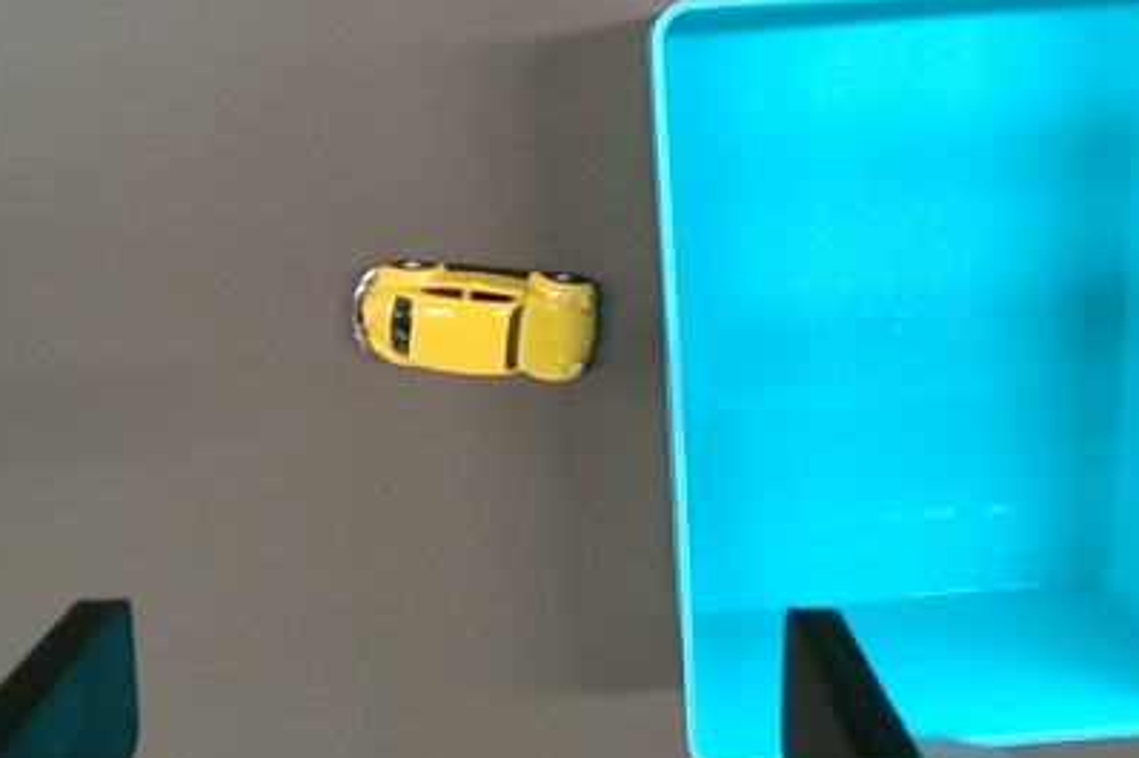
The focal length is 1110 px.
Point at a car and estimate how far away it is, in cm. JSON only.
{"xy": [456, 318], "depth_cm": 48.0}
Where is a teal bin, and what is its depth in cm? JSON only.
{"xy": [983, 213], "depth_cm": 51.2}
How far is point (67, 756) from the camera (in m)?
0.128
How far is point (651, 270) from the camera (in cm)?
51.5
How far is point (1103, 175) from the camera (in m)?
0.509
